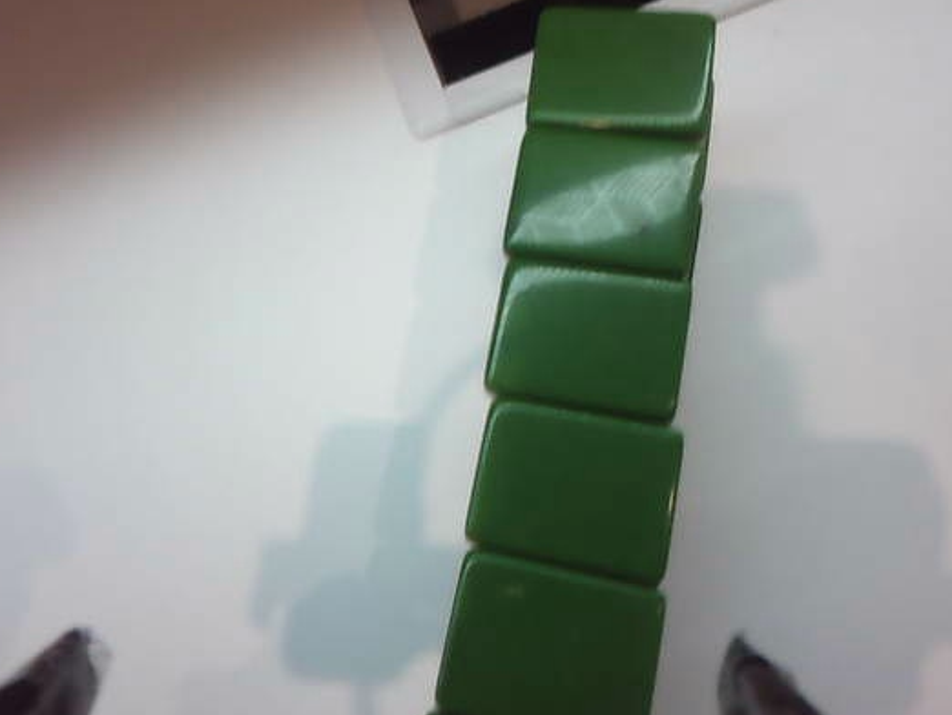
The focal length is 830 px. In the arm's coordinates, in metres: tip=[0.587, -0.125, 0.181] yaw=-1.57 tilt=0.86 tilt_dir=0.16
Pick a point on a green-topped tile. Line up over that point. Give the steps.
Green-topped tile: pixel (573, 486)
Going straight down, the gripper lands at: (504, 653)
Offset right in the image ~ 0.015 m
Offset up in the image ~ 0.034 m
Image right, in the arm's axes = (cos(yaw), sin(yaw)) = (cos(-1.57), sin(-1.57)) = (0.001, -1.000)
Image up, in the arm's axes = (-sin(yaw), cos(yaw)) = (1.000, 0.001)
Move = offset right * image right + offset up * image up = 0.015 * (0.001, -1.000) + 0.034 * (1.000, 0.001) = (0.034, -0.015) m
Goal = tip + move = (0.587, -0.125) + (0.034, -0.015) = (0.621, -0.140) m
Length of the move = sqrt(0.034**2 + (-0.015)**2) = 0.037 m
Already lined up (within 0.02 m)? 0.037 >= 0.02, so no
